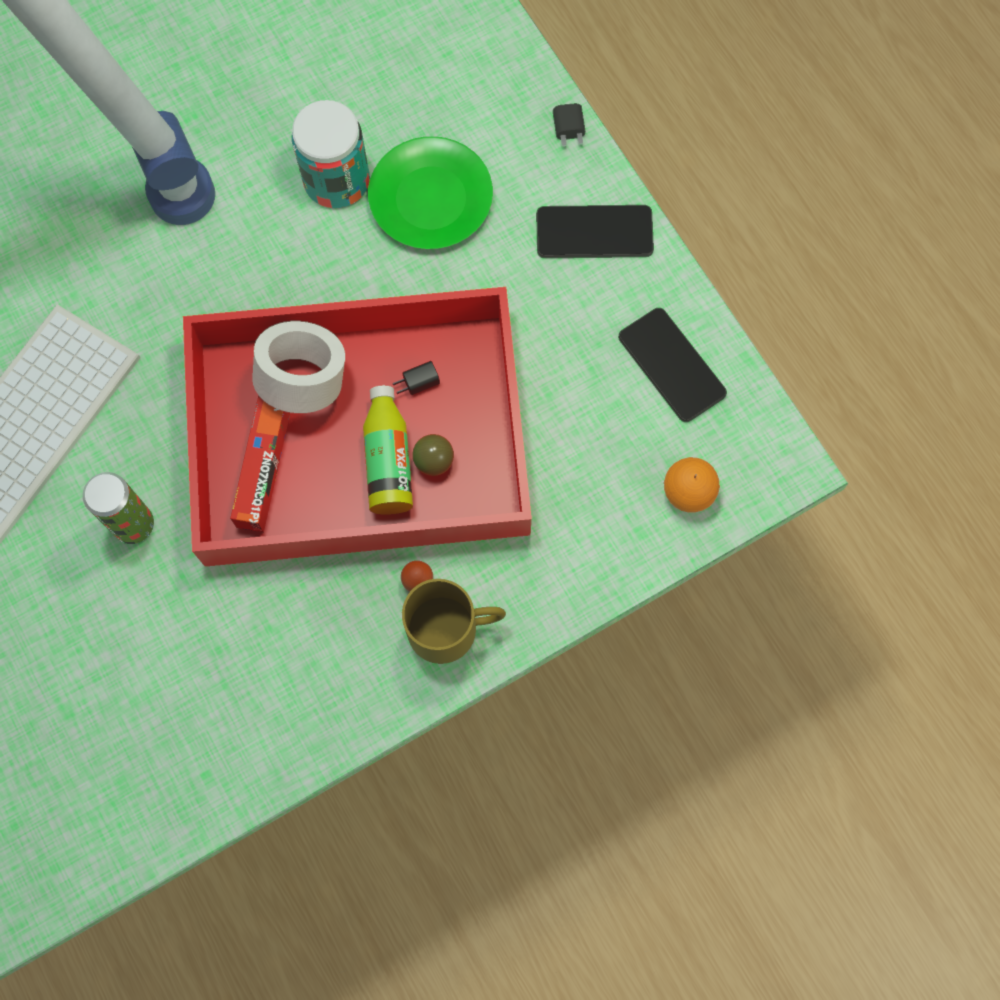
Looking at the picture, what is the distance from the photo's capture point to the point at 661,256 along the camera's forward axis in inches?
74.48

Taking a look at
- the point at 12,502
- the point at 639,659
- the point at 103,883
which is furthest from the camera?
the point at 639,659

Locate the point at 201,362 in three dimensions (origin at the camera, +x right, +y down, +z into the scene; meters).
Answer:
(-0.376, -0.173, 1.834)

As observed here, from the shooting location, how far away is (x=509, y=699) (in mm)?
2395

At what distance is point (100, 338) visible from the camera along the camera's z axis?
6.061 ft

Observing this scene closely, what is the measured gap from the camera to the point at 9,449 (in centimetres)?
180.3

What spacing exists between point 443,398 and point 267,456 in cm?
23.4

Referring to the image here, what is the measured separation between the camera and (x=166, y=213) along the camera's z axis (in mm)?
1877

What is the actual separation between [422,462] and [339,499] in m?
0.118

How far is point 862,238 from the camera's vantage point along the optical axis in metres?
2.627

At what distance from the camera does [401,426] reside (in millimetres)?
1779

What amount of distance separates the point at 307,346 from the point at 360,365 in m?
0.078

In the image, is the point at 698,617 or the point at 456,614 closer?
the point at 456,614

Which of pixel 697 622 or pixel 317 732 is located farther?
pixel 697 622

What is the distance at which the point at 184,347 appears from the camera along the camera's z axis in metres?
1.778

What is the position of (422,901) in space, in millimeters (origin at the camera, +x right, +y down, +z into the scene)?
(-123, 636, 2305)

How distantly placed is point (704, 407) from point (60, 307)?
829mm

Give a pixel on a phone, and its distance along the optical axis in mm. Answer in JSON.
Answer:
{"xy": [672, 364], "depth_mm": 1840}

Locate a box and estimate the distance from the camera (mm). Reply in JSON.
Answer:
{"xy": [259, 467], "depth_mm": 1764}
